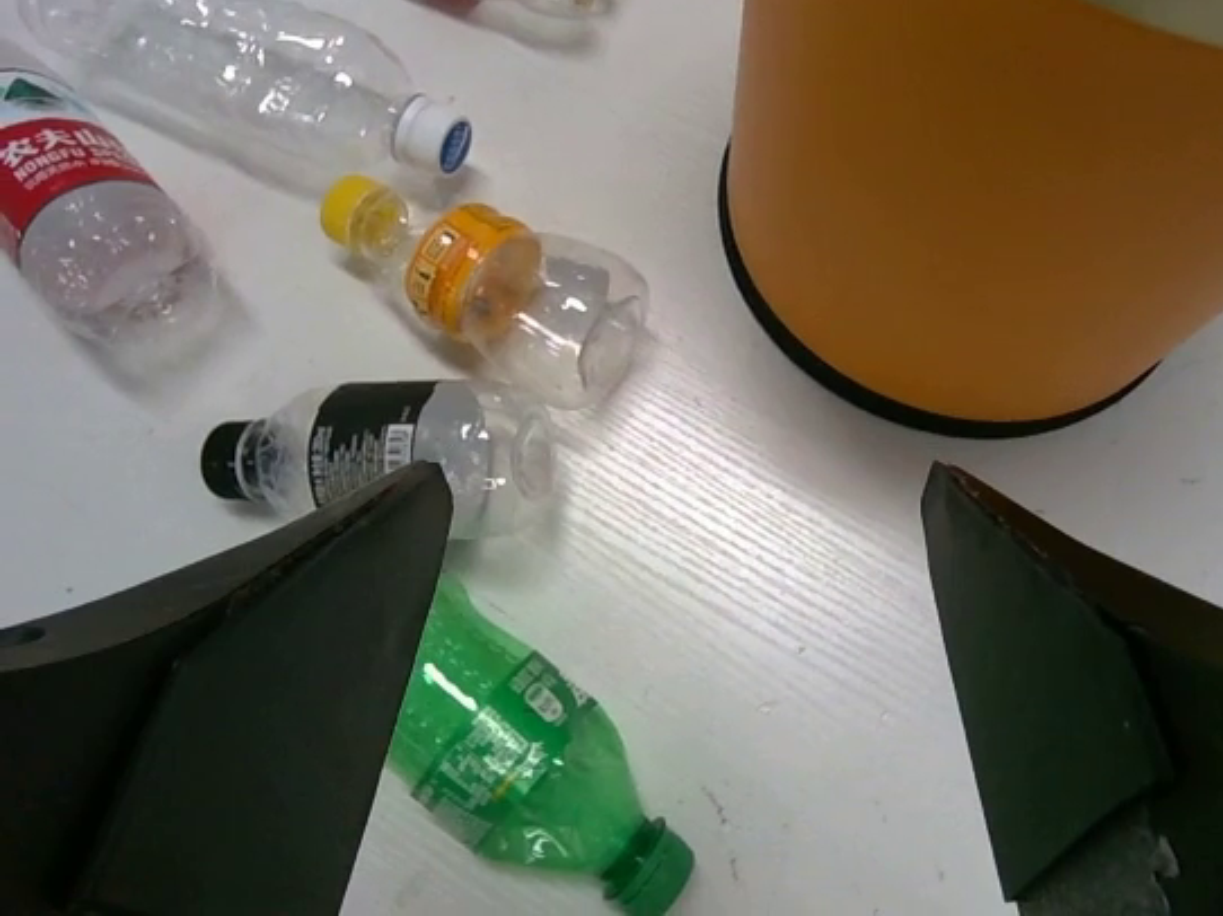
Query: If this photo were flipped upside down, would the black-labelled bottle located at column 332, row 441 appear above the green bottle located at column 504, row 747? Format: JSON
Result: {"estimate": "no"}
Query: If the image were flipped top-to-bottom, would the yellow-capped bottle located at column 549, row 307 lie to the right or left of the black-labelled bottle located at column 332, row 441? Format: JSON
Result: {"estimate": "right"}
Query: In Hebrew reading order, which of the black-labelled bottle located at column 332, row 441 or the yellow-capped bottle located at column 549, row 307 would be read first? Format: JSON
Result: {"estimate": "the yellow-capped bottle"}
